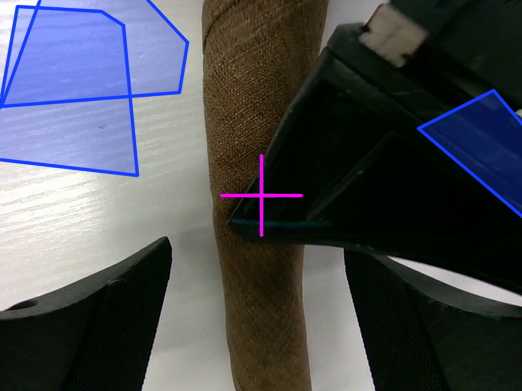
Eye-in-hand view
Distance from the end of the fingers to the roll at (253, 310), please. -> 34 mm.
